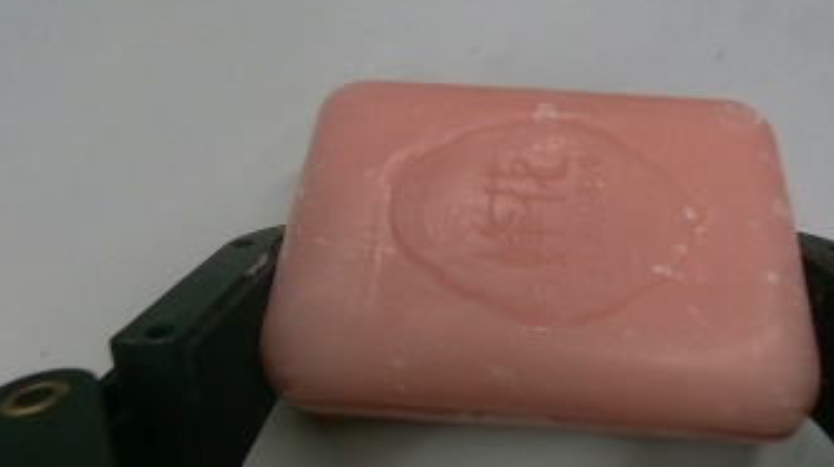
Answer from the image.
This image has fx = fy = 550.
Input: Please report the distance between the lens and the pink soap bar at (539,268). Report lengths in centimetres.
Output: I'd estimate 7.1 cm.
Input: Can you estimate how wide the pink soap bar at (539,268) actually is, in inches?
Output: I'd say 1.9 in.
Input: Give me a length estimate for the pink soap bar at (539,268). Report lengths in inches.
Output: Estimated 2.7 in.
